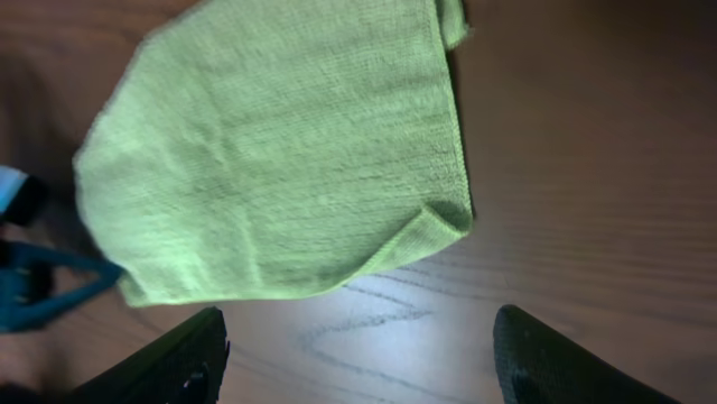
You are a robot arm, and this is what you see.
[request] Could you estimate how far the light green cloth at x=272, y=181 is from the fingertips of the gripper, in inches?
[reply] 6.7
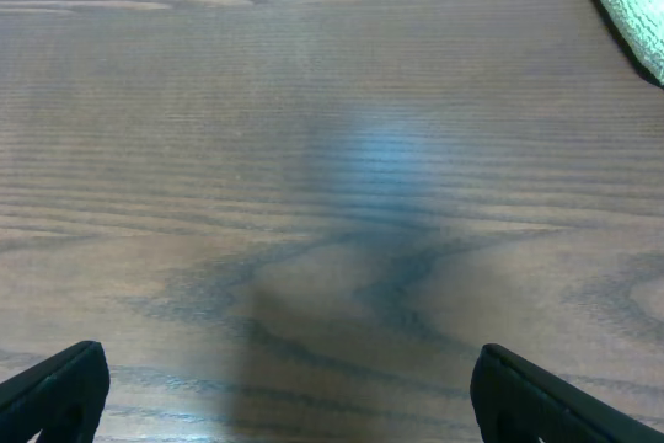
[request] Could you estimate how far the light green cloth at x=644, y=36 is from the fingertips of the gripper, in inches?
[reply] 11.5
